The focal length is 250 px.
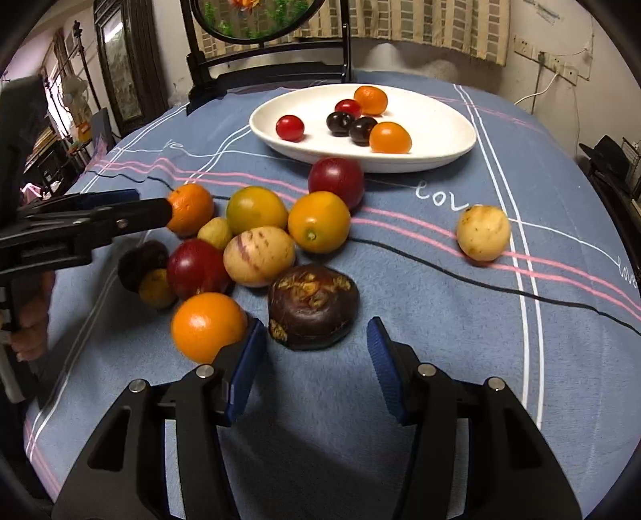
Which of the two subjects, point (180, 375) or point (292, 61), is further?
point (292, 61)

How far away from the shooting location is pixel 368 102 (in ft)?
0.847

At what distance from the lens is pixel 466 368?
101 millimetres

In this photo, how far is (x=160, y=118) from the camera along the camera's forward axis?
1.378ft

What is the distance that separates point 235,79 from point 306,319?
551 millimetres

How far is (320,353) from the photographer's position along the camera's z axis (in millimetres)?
118

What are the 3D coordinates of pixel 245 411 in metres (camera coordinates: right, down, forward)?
(-0.035, 0.074, 0.101)

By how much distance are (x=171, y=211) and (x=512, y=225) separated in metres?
0.249

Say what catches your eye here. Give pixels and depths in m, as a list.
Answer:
- orange (208, 326): 0.099 m
- pale yellow fruit (484, 233): 0.123 m
- white oval plate (433, 132): 0.238 m
- dark brown fruit (313, 306): 0.110 m

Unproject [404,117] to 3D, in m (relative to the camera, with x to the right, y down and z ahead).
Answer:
(0.115, -0.191, 0.270)

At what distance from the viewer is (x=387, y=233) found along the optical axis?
0.160 metres

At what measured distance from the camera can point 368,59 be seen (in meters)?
0.761

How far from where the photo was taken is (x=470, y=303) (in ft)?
0.405

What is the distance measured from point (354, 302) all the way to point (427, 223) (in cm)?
9.0

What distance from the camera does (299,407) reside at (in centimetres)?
10.1

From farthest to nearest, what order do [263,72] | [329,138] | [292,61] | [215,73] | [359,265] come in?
[215,73] → [292,61] → [263,72] → [329,138] → [359,265]

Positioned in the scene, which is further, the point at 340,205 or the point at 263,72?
the point at 263,72

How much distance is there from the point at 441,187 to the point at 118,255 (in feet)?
0.972
